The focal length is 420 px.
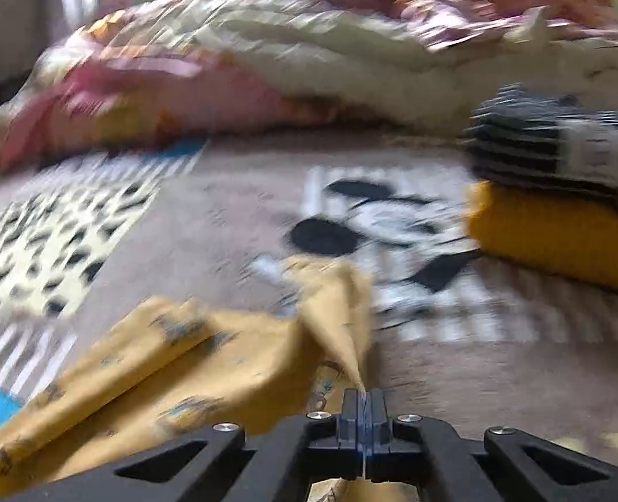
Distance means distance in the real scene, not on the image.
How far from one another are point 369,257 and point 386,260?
0.044ft

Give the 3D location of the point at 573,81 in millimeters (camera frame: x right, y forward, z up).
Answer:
(370, 501, 259)

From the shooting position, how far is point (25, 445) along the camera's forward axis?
179 millimetres

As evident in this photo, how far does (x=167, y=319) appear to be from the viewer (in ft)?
0.87

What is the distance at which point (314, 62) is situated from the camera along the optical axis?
1.875 ft

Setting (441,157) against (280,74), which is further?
(280,74)

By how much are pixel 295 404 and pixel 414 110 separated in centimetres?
47.9

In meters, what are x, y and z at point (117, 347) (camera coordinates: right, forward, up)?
(-0.122, 0.247, -0.057)

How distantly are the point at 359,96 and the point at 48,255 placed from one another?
17.45 inches

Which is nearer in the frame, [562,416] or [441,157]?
[562,416]

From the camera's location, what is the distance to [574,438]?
6.63 inches

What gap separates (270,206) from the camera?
1.352ft

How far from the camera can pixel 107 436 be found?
19.6 cm

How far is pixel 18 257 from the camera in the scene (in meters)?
0.38

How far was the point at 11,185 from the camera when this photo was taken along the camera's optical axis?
63.2 centimetres

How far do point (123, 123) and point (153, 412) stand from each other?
1.941 feet

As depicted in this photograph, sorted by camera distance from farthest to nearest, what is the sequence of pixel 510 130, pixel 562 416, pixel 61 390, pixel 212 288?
1. pixel 212 288
2. pixel 510 130
3. pixel 61 390
4. pixel 562 416

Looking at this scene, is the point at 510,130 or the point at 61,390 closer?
the point at 61,390

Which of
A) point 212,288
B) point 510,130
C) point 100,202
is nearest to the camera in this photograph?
point 510,130

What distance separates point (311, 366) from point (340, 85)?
1.520 ft

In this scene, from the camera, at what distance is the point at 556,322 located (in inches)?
9.54

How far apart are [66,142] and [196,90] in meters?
0.30

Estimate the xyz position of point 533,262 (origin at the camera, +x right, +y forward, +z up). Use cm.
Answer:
(16.6, 28.9, -0.6)
